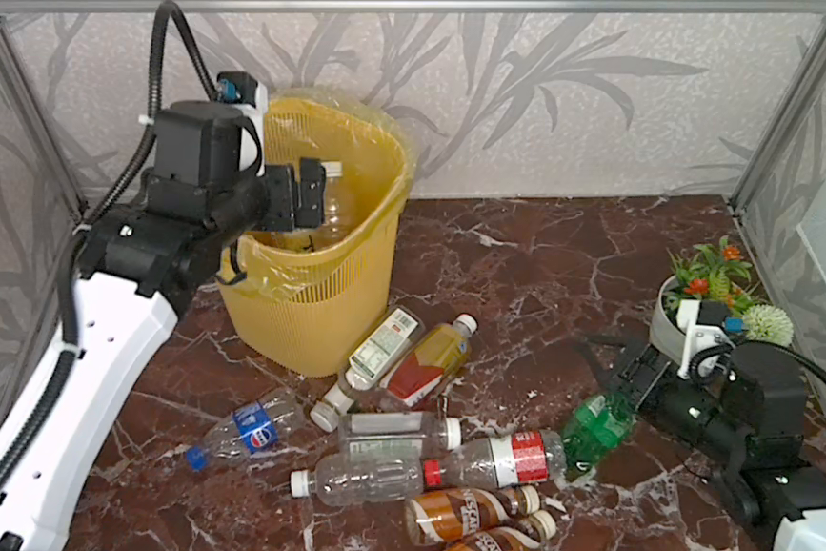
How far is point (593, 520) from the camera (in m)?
0.881
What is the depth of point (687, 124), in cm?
116.3
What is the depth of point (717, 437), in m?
0.671
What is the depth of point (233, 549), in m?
0.859
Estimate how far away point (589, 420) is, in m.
0.933
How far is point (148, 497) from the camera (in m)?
0.902
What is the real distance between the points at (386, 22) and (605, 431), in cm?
64.7
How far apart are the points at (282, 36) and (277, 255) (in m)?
0.419
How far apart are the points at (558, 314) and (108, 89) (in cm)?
78.3
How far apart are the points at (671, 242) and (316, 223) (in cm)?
74.5
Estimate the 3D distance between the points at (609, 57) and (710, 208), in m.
0.356
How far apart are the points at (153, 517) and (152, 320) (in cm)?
50.2
